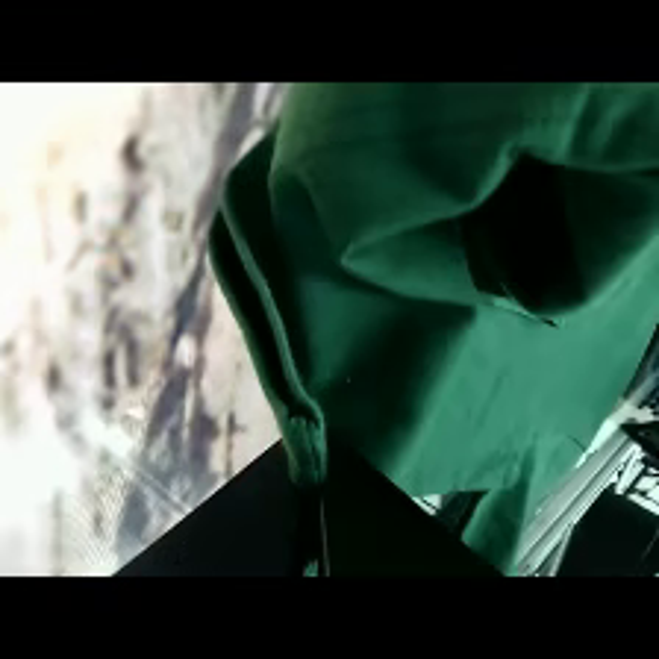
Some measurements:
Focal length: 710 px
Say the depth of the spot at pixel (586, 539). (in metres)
0.770 metres
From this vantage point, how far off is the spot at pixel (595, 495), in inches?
30.8 inches
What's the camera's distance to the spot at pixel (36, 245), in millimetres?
170 millimetres
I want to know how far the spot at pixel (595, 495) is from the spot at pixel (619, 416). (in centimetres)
9.4 centimetres
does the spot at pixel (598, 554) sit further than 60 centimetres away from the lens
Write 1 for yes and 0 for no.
1
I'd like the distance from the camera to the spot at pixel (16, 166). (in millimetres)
160 millimetres
